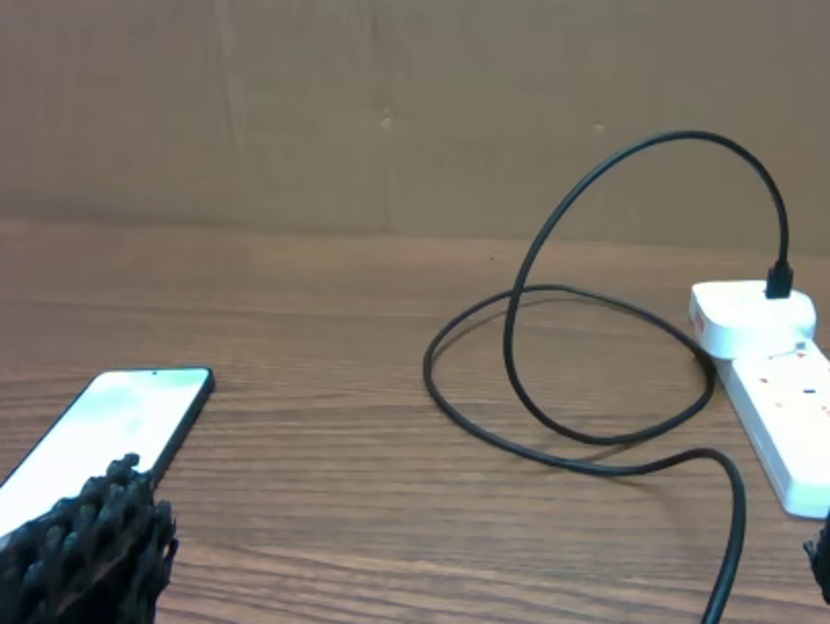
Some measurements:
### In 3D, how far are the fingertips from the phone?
36.4 cm, roughly.

